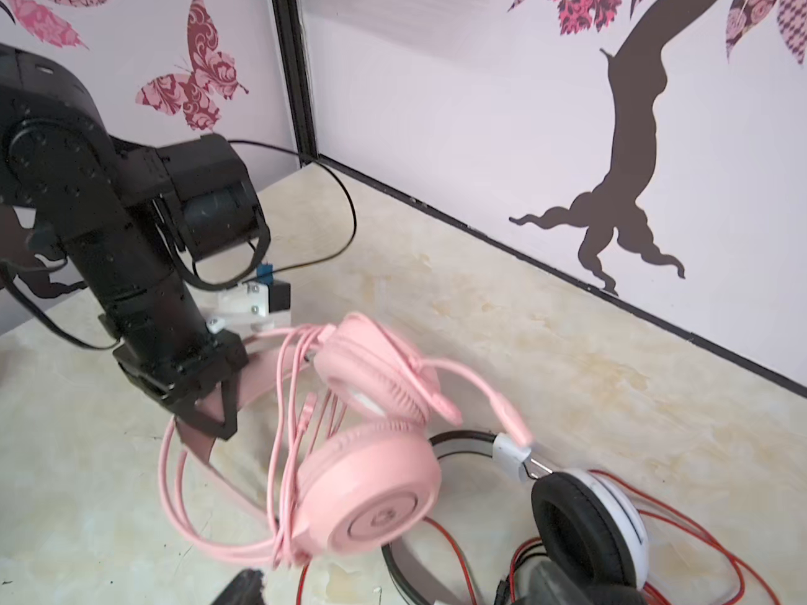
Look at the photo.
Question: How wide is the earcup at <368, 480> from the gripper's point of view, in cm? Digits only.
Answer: 9.3

